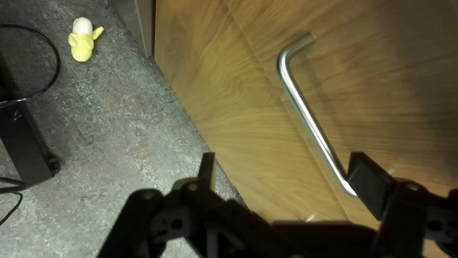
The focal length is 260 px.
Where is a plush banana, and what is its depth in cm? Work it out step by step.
Pixel: (82, 43)
Opposite edges: (73, 58), (90, 21)
Size in the image = √((90 − 73)² + (58 − 21)²) = 41 px
Real size ≈ 11.5 cm
Distance from the camera = focal length × real size / size in the image = 260 × 11.5 / 41 = 72.9 cm
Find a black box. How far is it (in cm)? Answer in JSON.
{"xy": [27, 143], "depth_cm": 65.3}
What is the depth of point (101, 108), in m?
0.757
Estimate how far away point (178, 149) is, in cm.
81.4
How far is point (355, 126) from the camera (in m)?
0.185
